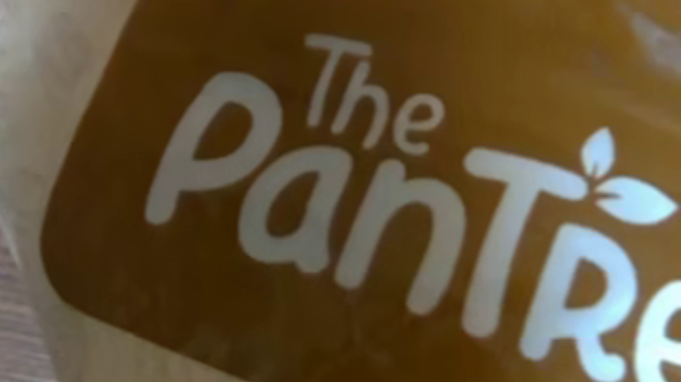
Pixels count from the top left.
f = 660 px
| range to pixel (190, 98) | 17 cm |
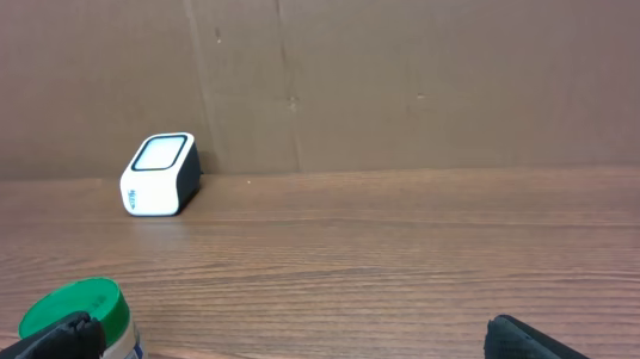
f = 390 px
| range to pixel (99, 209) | 60 cm |
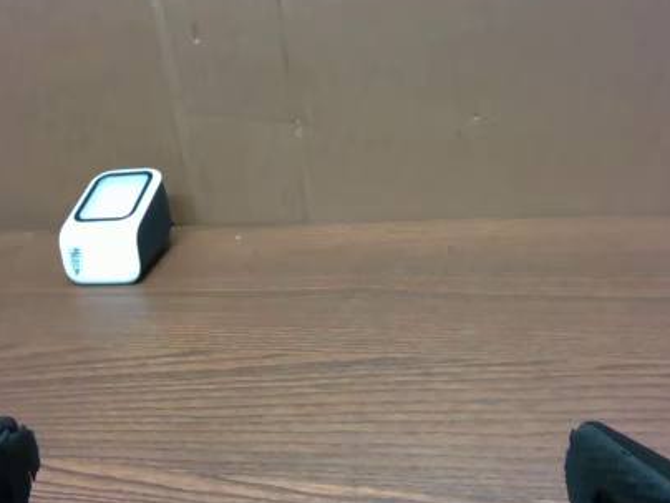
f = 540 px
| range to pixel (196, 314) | 49 cm |
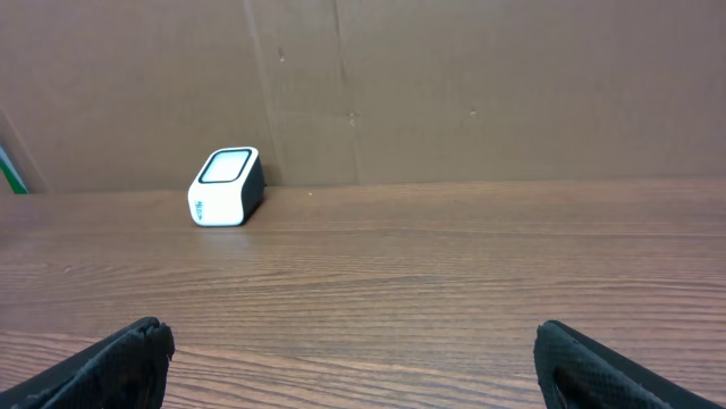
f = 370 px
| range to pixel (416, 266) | 42 cm |
